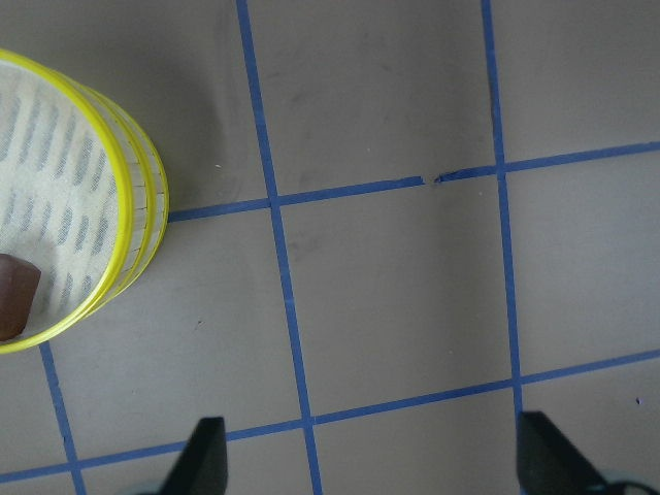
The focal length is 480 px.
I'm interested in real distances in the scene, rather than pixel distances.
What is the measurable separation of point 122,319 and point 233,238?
136mm

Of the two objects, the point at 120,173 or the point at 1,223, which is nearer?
the point at 120,173

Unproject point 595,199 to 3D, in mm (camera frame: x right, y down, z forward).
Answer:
(279, -48, 512)

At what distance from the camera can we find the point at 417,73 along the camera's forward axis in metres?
0.469

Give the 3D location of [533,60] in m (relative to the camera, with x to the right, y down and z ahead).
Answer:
(0.200, -0.186, 0.481)

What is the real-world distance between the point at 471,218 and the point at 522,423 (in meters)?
0.376

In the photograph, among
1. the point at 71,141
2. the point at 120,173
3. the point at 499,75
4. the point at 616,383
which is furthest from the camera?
the point at 616,383

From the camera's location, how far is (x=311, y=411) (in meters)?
0.511

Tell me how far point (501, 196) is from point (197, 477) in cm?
45.0

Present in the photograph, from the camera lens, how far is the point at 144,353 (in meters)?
0.480

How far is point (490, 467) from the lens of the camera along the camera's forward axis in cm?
54.7

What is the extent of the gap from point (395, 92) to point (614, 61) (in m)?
0.234

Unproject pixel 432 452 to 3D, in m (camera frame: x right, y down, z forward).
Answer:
(0.108, 0.234, 0.535)

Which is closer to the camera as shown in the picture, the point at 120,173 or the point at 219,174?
the point at 120,173

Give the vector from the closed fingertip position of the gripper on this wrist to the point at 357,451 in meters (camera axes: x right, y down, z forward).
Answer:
(0.012, 0.168, 0.364)

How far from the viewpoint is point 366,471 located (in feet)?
1.737

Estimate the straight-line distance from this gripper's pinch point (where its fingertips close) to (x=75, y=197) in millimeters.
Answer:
313

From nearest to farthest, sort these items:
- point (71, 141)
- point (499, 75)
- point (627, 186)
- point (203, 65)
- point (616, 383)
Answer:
point (71, 141), point (203, 65), point (499, 75), point (627, 186), point (616, 383)

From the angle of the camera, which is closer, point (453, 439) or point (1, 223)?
point (1, 223)

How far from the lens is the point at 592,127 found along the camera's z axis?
49.9 centimetres

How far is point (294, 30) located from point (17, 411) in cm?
46.5

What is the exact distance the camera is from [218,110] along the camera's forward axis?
0.453 m

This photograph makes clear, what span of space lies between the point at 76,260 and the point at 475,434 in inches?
17.58

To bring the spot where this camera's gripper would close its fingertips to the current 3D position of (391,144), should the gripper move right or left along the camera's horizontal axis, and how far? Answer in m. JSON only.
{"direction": "right", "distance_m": 0.044}

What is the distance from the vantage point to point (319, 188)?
0.475 meters

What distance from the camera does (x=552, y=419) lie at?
54.7cm

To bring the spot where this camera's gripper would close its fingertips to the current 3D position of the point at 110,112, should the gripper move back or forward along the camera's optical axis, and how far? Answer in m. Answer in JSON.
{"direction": "forward", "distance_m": 0.209}
